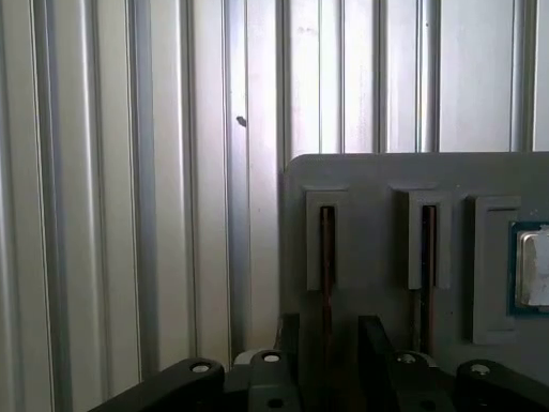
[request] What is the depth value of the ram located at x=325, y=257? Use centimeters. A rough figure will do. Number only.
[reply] 15
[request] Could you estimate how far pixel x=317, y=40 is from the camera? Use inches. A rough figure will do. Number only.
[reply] 7
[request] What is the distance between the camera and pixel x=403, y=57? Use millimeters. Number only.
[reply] 171
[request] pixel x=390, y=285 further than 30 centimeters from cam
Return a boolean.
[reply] false
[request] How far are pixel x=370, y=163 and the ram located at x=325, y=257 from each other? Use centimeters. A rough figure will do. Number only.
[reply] 4
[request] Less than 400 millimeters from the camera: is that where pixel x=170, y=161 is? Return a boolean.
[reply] true
